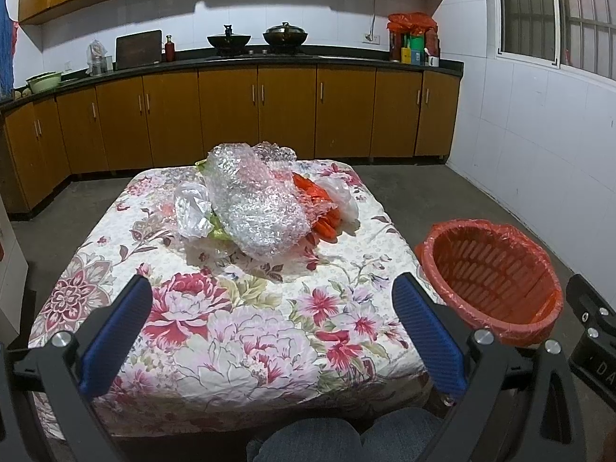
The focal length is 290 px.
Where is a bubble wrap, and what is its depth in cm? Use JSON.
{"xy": [256, 205], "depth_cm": 39.5}
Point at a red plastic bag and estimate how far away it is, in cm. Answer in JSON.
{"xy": [415, 23], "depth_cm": 184.9}
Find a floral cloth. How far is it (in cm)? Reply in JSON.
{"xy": [243, 341], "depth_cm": 28.4}
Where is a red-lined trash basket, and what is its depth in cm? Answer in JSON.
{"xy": [499, 280], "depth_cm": 44.1}
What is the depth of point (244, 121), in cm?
183.2
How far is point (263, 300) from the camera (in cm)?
33.9
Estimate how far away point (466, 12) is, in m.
1.474
